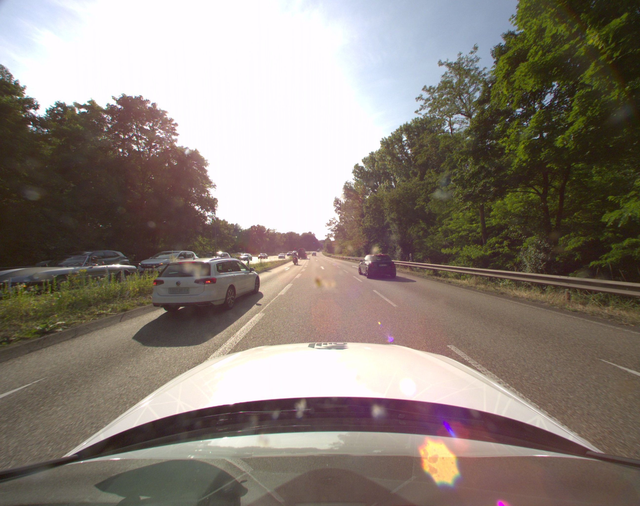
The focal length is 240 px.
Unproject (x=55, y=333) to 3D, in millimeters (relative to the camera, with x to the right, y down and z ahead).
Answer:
(-5029, 1516, 4484)

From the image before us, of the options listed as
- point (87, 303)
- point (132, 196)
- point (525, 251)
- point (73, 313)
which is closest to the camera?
point (73, 313)

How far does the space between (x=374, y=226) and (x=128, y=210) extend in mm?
29945

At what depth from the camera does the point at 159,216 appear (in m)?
27.5

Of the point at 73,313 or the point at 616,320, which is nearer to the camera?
the point at 616,320

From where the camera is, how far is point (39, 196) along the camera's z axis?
19.5 m

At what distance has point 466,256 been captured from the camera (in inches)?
620

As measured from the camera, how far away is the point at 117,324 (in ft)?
18.1

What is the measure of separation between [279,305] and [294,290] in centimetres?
286

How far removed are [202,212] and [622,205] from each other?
51511 millimetres

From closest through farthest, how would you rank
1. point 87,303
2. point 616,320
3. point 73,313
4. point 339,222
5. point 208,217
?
point 616,320 → point 73,313 → point 87,303 → point 208,217 → point 339,222

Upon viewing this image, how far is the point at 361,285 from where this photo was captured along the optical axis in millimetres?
11034

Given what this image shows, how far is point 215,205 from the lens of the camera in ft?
138

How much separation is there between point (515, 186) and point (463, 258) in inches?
235

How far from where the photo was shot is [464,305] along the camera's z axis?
6724 mm

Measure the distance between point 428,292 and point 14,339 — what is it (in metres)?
10.5

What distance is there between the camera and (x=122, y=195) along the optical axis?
1025 inches

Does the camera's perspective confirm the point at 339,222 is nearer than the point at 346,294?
No

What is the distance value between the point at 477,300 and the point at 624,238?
15177 mm

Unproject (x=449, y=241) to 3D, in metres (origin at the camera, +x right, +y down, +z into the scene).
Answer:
(15.24, -1.17, 29.19)

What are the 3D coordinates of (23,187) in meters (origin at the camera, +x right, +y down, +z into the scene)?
(-21.25, -4.50, 16.92)

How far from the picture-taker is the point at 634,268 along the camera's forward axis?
13.6m

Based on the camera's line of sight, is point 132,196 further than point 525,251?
Yes
